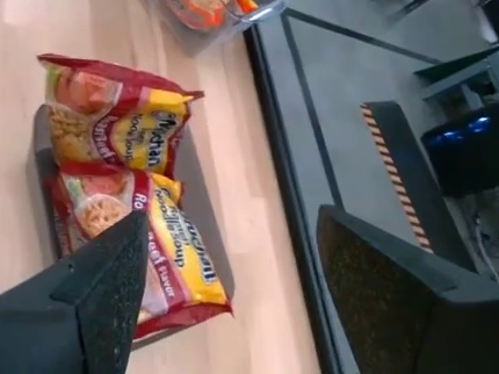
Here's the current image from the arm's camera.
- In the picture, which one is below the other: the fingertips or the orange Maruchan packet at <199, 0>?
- The fingertips appear below the orange Maruchan packet at <199, 0> in the picture.
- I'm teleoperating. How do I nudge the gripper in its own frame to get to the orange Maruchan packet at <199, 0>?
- Looks like 0.3 in left, 3.2 in up and 16.2 in forward.
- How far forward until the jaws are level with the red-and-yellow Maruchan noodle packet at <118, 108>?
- Around 6.9 in forward.
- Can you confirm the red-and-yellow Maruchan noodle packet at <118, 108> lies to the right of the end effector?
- No
